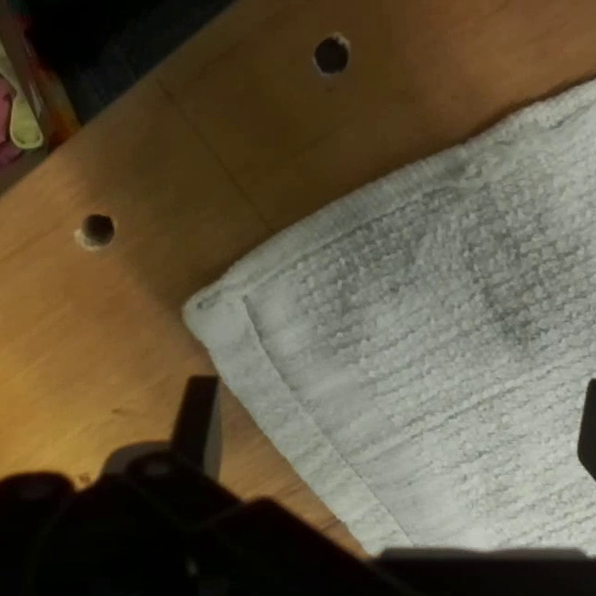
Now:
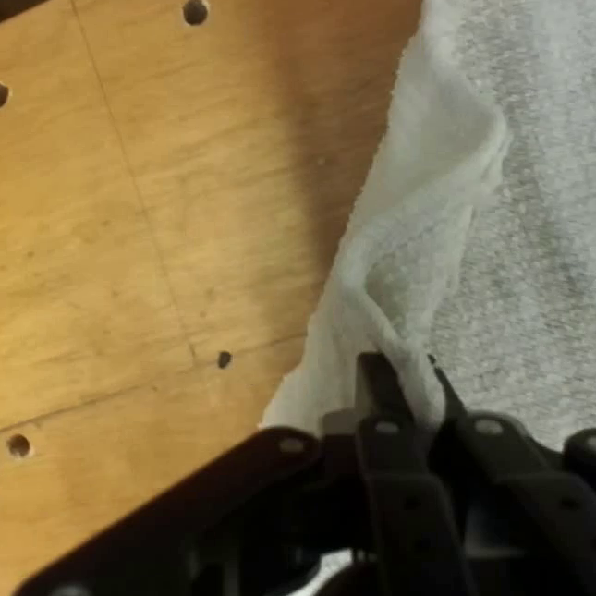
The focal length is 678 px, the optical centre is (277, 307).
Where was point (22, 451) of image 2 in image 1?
out of view
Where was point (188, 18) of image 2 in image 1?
[325, 68]
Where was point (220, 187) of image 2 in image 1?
[423, 258]
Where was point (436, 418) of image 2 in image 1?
on the gripper
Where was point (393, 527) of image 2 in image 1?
on the gripper
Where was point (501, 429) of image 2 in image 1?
on the gripper
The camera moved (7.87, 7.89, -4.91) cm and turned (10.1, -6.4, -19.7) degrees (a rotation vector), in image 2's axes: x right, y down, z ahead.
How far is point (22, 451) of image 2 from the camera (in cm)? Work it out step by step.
In image 1: out of view, so can't triangulate
Depth by eye: about 25.9 cm
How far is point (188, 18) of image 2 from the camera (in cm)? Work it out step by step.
In image 1: (325, 68)
Lens distortion: small
Corrected for the turn = (325, 68) rotated by (-10.1, 6.4, 19.7) degrees = (454, 232)
Disparity in x = 454 - 188 = 266 px
Pixels from centre = 454 - 277 = 177 px
Depth = (focal length * move right - pixels from centre * move ahead) / disparity = (678 * 7.87 - 177 * (-4.91)) / 266 = (5335.86 - (-869.07)) / 266 = 6204.93 / 266 = 23.3 cm
